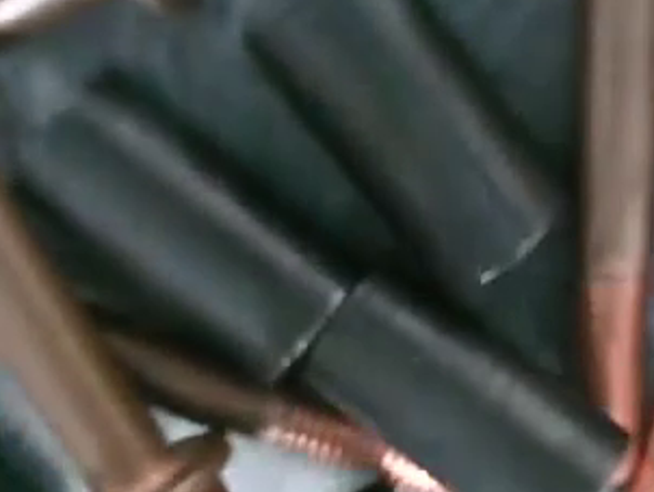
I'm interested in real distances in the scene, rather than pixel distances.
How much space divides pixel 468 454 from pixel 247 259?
3.2 cm

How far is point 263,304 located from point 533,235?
30 millimetres

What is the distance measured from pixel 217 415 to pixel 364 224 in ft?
0.095

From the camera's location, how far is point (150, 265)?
0.109m

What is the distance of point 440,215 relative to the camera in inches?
4.13

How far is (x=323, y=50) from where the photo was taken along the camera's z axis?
103 millimetres

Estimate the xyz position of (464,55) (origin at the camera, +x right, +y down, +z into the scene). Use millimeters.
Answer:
(15, -20, 106)

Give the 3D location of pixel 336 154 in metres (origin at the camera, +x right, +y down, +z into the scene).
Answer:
(0.001, -0.010, 0.109)

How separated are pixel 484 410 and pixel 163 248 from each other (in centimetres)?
3.9

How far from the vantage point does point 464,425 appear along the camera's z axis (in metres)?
0.106

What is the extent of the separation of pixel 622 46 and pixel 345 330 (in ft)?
0.142

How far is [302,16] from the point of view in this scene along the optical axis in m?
0.102

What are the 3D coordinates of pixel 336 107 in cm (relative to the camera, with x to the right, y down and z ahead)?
(0.1, -1.4, 10.4)

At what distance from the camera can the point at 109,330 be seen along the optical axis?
11.8cm

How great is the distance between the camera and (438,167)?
10.4 centimetres

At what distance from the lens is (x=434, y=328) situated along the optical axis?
0.107m

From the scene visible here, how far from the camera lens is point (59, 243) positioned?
116 mm
